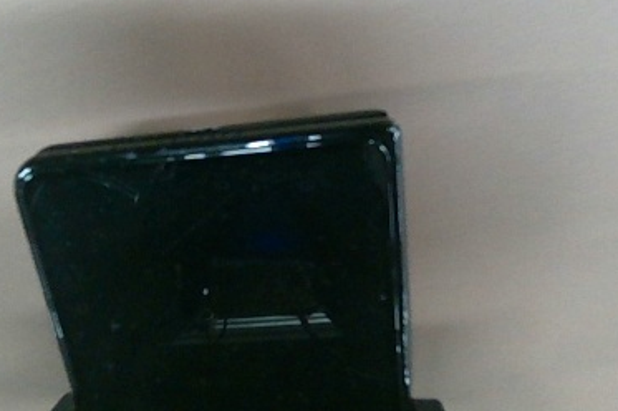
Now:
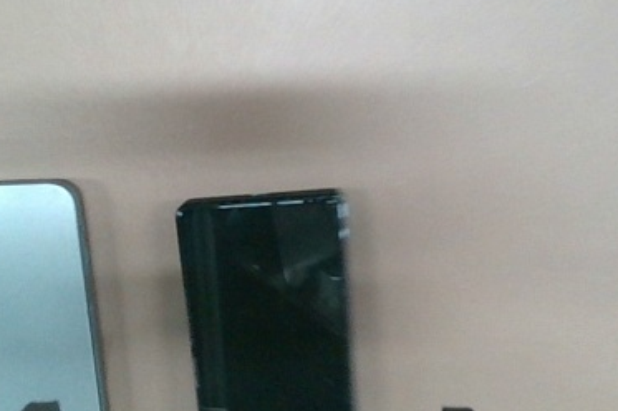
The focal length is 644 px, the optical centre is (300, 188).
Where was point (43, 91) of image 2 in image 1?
out of view
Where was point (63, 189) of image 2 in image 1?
out of view
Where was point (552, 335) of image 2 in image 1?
[522, 373]
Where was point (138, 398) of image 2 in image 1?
out of view
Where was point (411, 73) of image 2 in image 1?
out of view
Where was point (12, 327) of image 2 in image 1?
out of view
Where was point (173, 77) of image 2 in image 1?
out of view
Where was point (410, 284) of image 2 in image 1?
hidden
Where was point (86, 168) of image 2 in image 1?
out of view
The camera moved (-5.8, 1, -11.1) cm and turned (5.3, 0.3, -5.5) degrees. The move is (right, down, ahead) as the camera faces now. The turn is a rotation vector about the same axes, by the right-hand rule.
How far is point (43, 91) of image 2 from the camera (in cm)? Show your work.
Match in image 1: out of view, so can't triangulate
Estimated depth ≈ 27.0 cm
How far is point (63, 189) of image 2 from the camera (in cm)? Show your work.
Match in image 1: out of view, so can't triangulate
Estimated depth ≈ 27.0 cm
